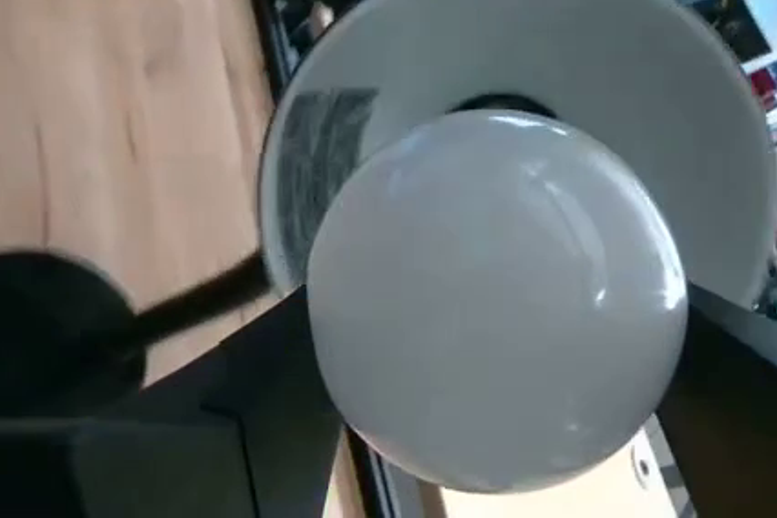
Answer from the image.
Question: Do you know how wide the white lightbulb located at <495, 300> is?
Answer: About 5.1 cm.

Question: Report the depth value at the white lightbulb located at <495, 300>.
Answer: About 7.5 cm.

